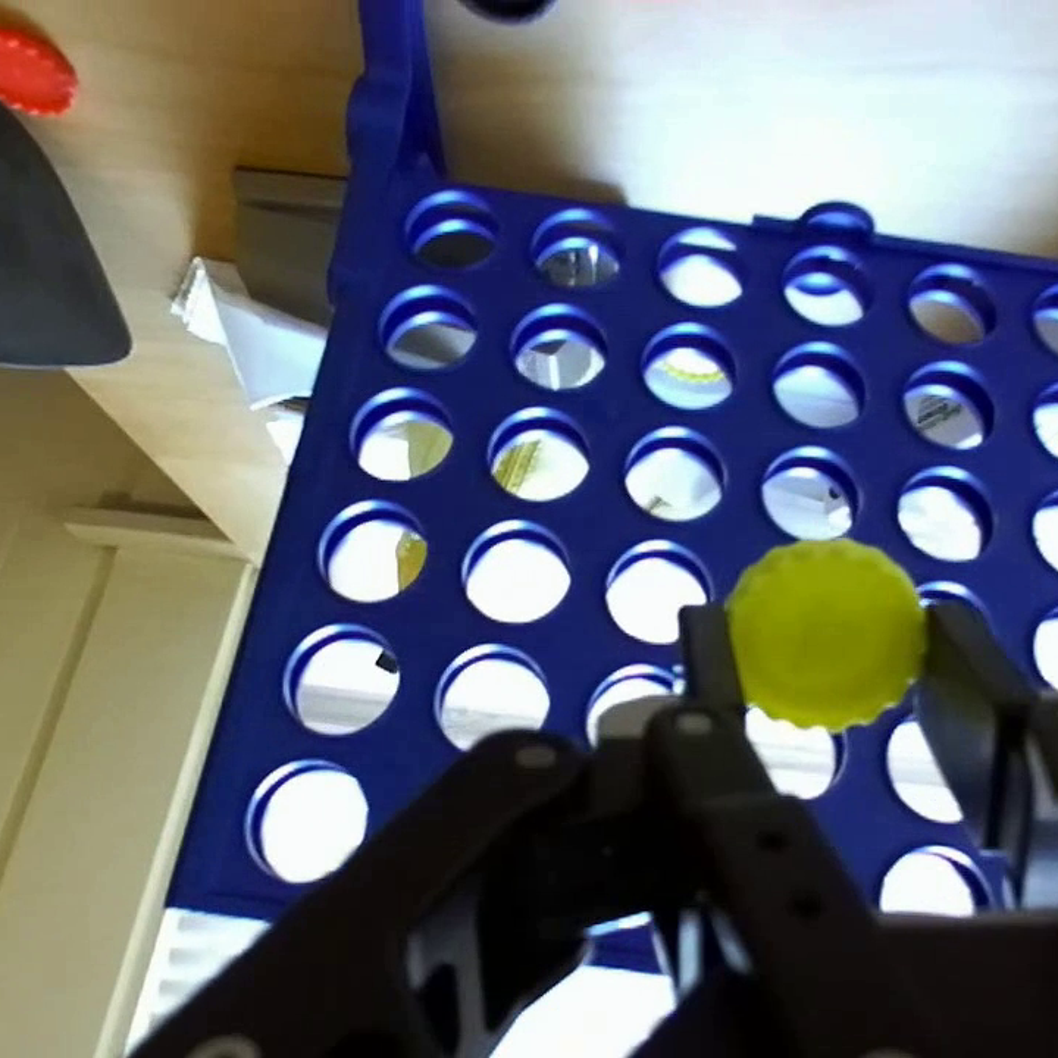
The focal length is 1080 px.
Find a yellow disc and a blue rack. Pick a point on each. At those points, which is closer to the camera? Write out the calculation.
Yellow disc: at (823, 604), depth ≈ 16.3 cm
Blue rack: at (548, 274), depth ≈ 29.6 cm
Compare the depths: 16.3 < 29.6
Closer: yellow disc
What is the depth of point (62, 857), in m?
0.793
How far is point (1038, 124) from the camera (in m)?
0.322
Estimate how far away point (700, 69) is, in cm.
31.8
